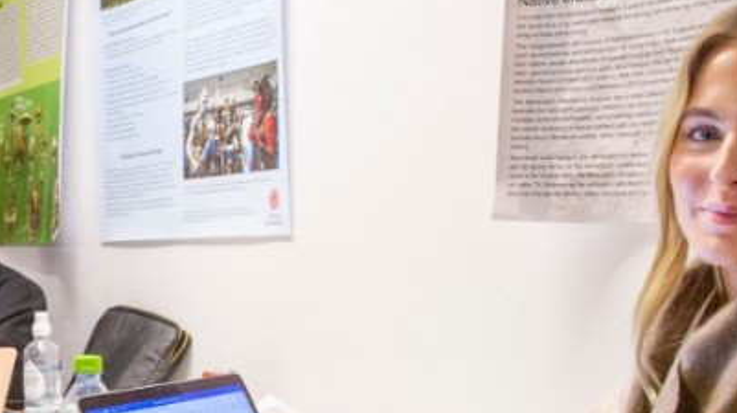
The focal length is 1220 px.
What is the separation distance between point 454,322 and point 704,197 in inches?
27.0

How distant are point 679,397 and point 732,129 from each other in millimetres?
284

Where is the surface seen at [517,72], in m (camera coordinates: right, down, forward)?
(0.21, -0.19, 1.84)

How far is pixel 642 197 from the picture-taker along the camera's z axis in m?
1.67

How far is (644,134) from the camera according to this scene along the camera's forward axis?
1.68 m

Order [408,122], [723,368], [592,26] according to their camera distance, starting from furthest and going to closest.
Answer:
1. [408,122]
2. [592,26]
3. [723,368]

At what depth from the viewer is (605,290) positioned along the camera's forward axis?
1733 mm

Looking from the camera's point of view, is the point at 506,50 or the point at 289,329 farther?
the point at 289,329

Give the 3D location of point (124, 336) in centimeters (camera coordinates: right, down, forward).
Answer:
(-55, 29, 271)

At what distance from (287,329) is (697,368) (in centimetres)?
114

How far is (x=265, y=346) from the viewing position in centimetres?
240

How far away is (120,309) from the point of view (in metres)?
2.80

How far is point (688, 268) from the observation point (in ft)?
4.81

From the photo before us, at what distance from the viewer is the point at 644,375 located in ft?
4.70

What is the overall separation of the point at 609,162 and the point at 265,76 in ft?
2.89

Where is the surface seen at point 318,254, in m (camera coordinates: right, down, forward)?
(-0.09, 0.09, 2.27)

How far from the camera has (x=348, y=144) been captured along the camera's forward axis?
219 cm

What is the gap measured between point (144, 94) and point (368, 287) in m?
0.87

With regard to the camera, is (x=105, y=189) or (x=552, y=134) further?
(x=105, y=189)

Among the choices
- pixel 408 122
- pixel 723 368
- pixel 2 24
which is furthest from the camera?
pixel 2 24

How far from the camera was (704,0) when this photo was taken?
1615 millimetres

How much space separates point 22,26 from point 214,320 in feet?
3.79

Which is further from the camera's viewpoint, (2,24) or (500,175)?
(2,24)
